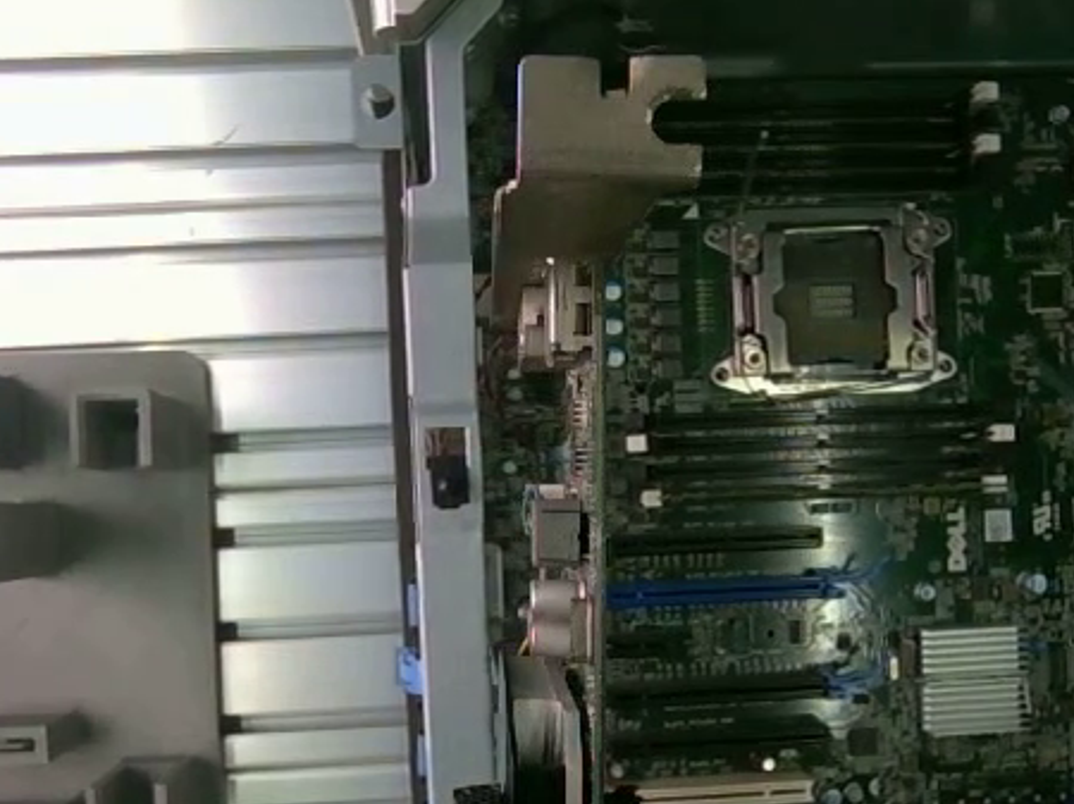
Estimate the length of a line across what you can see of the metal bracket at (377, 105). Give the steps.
Physical span ~ 2.4 cm
Edges: (375, 56), (379, 149)
Span in the image = sqrt((379 - 375)**2 + (149 - 56)**2) = 93 px
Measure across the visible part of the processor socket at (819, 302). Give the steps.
Physical span ~ 8.2 cm
Edges: (734, 306), (932, 297)
Span in the image = sqrt((932 - 734)**2 + (306 - 297)**2) = 198 px
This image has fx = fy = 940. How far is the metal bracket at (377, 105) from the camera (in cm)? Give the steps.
Distance from the camera = focal length * physical span / span in the image = 940 * 2.4 / 93 = 24.3 cm
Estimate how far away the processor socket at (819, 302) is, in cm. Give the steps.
Distance from the camera = focal length * physical span / span in the image = 940 * 8.2 / 198 = 38.9 cm
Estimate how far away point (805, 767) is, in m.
0.39
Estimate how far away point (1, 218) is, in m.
0.39
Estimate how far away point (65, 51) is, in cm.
38.9
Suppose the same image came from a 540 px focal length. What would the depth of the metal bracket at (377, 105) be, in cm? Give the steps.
Distance from the camera = focal length * physical span / span in the image = 540 * 2.4 / 93 = 13.9 cm
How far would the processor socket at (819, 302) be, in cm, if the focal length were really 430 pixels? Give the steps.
Distance from the camera = focal length * physical span / span in the image = 430 * 8.2 / 198 = 17.8 cm
